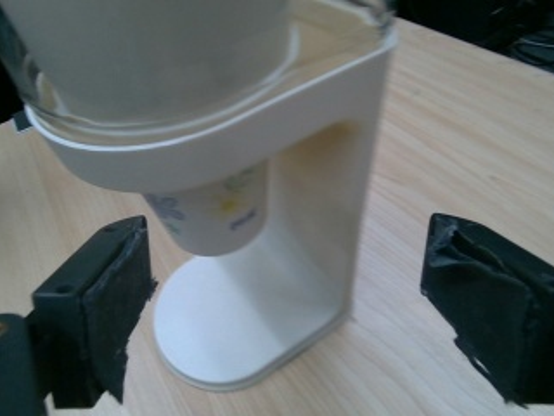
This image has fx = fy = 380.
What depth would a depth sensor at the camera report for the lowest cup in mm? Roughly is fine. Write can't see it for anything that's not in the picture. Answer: 153 millimeters.
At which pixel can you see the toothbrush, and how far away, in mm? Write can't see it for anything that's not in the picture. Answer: can't see it
